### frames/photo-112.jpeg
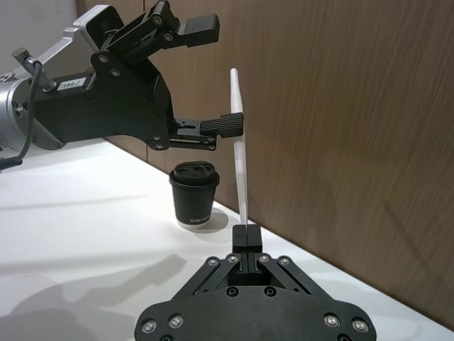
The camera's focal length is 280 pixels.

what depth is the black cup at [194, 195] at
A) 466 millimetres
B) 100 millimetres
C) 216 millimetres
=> A)
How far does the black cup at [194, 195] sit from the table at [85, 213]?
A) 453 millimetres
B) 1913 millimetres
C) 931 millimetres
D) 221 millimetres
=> D)
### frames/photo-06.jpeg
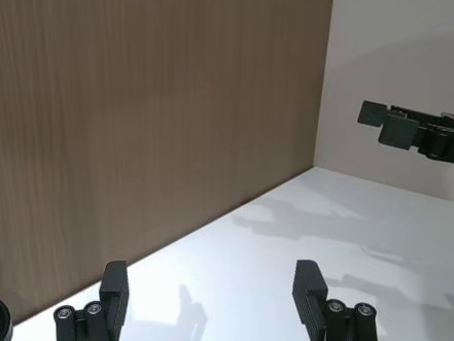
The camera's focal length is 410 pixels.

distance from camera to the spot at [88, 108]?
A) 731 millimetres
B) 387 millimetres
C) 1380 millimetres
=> B)
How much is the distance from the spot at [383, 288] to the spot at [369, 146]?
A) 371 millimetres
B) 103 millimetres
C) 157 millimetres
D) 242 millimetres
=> A)
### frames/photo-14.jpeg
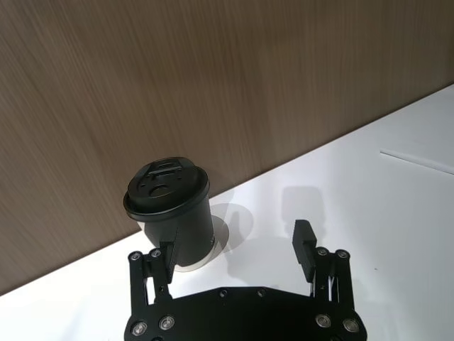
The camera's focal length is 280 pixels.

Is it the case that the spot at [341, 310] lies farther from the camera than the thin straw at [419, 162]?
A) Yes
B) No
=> B)
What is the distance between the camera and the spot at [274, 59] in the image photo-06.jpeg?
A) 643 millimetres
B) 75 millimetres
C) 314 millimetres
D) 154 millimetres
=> A)
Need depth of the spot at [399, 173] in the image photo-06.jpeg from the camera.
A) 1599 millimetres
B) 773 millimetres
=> B)
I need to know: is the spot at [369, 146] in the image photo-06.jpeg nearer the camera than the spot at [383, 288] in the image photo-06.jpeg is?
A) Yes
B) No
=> B)
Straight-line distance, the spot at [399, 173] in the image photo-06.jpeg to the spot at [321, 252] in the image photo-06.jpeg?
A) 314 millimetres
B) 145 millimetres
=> A)
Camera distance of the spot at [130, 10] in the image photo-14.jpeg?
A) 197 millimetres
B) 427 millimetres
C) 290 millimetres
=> C)
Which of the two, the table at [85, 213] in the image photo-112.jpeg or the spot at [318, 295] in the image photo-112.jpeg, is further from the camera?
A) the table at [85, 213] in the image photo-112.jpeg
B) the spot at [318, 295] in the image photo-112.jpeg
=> A)
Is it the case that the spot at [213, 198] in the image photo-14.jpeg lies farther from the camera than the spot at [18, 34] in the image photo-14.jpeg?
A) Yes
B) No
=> A)
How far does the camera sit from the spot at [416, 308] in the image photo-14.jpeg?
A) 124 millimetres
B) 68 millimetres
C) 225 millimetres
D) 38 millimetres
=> C)
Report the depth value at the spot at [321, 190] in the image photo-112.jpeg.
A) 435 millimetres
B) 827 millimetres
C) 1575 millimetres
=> A)
